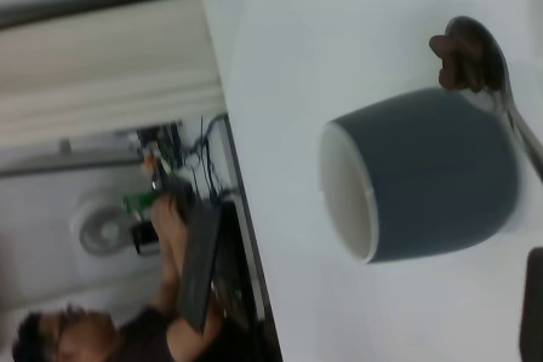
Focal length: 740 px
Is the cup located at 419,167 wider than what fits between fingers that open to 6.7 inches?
No
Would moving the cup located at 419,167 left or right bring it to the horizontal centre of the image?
Left
